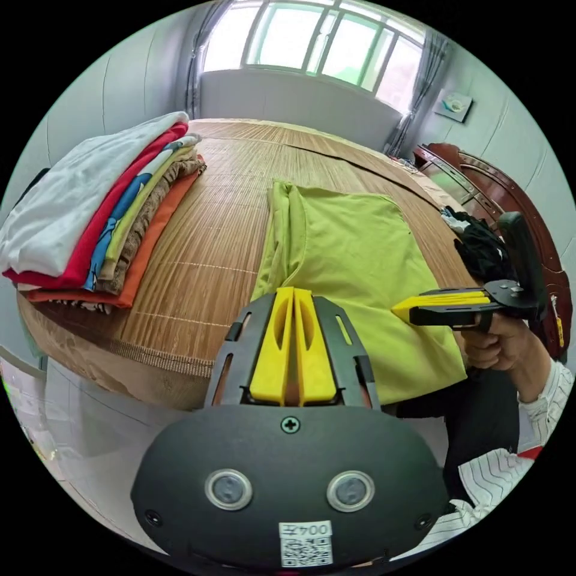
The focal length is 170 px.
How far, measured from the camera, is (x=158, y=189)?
0.717ft

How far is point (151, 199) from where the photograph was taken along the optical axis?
206mm

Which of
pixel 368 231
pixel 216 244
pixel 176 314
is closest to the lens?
pixel 176 314

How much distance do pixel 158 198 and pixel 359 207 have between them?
473 mm

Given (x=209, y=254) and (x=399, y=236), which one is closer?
(x=209, y=254)

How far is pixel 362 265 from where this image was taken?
11.40 inches

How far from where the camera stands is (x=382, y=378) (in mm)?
193

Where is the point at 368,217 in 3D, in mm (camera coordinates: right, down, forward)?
(203, -198, 387)

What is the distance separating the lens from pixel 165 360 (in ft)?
0.52

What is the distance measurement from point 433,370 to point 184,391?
39.1 centimetres

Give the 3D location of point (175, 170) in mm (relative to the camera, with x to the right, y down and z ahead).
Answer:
(-243, -261, 252)

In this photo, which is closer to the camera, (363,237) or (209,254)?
(209,254)

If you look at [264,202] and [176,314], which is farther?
[264,202]

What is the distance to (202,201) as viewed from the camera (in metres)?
0.32

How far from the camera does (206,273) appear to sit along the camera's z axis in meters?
0.23

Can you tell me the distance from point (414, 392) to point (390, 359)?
0.08 metres

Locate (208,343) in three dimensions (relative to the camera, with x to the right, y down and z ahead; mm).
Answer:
(-98, 60, 185)

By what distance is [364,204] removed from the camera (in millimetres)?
418

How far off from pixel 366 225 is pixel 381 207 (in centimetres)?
13.9

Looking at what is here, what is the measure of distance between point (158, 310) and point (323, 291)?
0.23 metres

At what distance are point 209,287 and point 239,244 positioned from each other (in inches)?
3.74

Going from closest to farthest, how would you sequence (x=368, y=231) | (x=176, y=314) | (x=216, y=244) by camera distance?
(x=176, y=314) < (x=216, y=244) < (x=368, y=231)

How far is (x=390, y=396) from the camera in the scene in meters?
0.18
